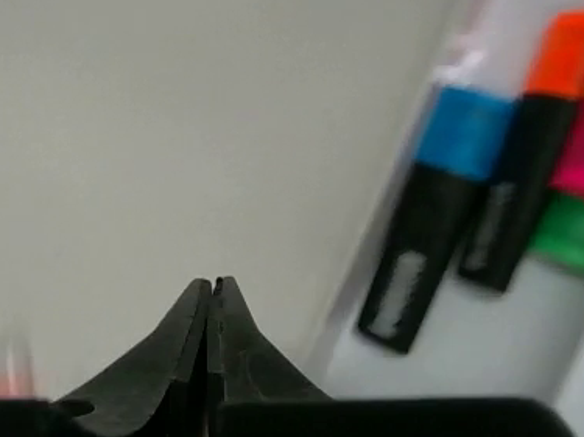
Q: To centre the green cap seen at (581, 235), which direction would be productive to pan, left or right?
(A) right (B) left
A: (A)
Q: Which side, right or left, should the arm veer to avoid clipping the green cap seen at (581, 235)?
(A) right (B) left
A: (B)
